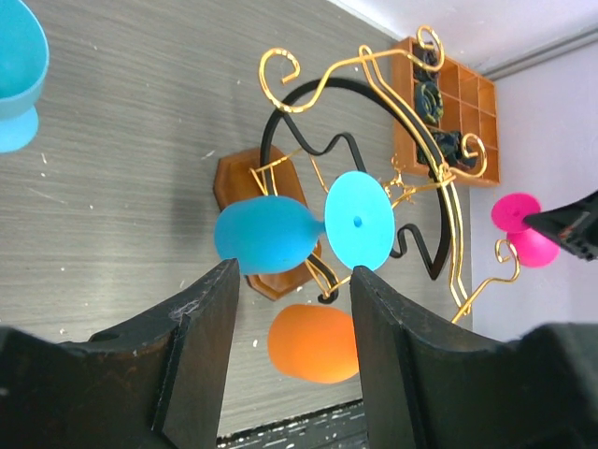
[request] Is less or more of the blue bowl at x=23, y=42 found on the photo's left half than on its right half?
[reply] more
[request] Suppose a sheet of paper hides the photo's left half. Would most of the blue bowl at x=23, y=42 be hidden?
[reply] yes
